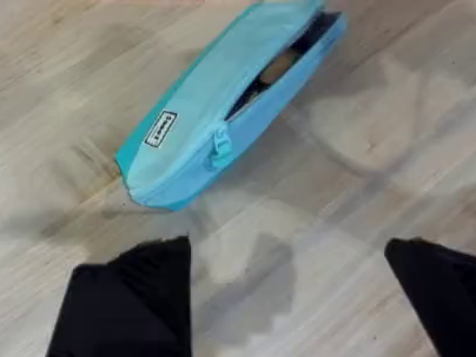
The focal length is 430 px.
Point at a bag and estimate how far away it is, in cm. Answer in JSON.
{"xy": [220, 105], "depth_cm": 32.2}
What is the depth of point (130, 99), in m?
0.39
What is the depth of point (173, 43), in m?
0.41
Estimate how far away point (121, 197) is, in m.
0.39
